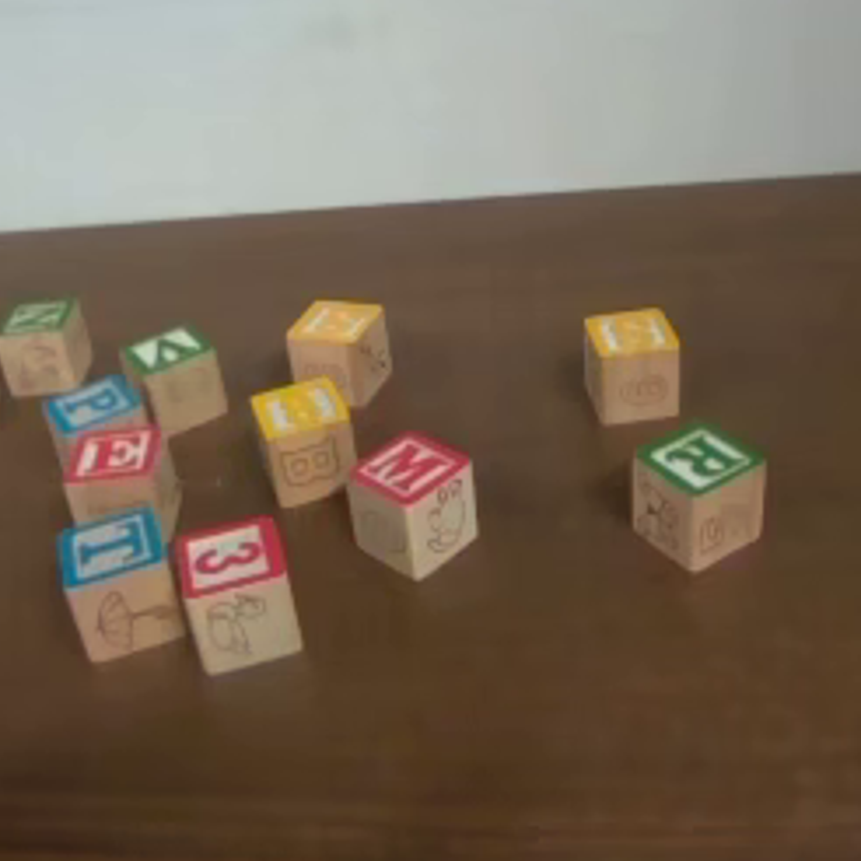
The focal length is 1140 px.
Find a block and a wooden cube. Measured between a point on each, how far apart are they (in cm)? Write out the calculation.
Block: at (414, 512), depth ≈ 35.1 cm
Wooden cube: at (701, 470), depth ≈ 35.0 cm
Offset in the image plane ≈ 8.9 cm
Depth offset = 35.1 − 35.0 = 0.1 cm
Straight-line distance = √(offset in the image plane² + depth offset²) = √(8.9² + 0.1²) = 8.9 cm
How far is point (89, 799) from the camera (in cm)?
30.1
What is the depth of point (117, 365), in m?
0.507
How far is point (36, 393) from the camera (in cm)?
48.7
